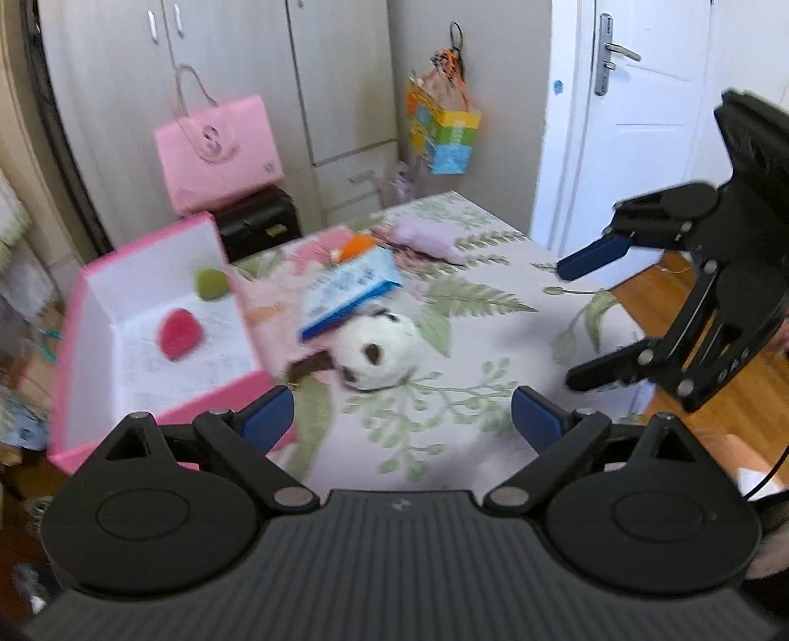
A graduated filter darkens the photo progressively toward its top edge. Which of the red soft toy or the purple plush at (425,236) gets darkened more?
A) the purple plush
B) the red soft toy
A

To push the red soft toy off the nearer of the photo's left and right edges, which side of it do I poke, right or left?
A) left
B) right
B

If the arm was aimed at the red soft toy but stopped at the white panda plush at (376,348), on which side of its target did it miss, left or right?
A) right
B) left
A

